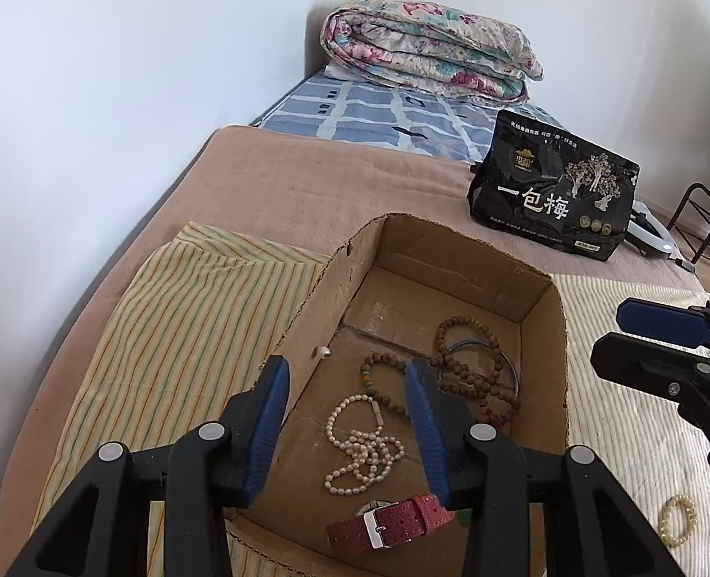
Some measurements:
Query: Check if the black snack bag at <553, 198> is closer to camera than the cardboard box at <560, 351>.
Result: No.
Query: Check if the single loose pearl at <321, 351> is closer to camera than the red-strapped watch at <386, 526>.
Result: No.
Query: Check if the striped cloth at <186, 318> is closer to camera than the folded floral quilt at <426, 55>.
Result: Yes.
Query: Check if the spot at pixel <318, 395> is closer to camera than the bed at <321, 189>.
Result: Yes.
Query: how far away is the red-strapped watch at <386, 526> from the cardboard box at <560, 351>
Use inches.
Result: 6.7 in.
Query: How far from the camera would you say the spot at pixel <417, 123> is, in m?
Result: 0.699 m.
